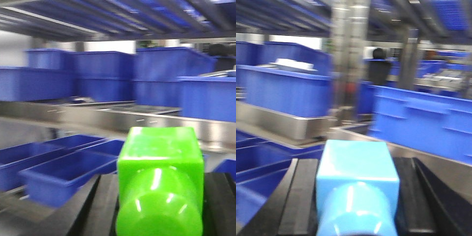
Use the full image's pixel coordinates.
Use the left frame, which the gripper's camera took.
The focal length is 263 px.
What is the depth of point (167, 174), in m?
0.088
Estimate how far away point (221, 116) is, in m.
0.947
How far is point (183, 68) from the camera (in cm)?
133.8
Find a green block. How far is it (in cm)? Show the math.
Location: (159, 154)
Endpoints: (119, 190), (203, 192)
Apparent size = sqrt((203 - 119)**2 + (192 - 190)**2) = 84 px
Actual size ~ 2.9 cm
Depth = focal length * actual size / apparent size = 263 * 2.9 / 84 = 9.1 cm
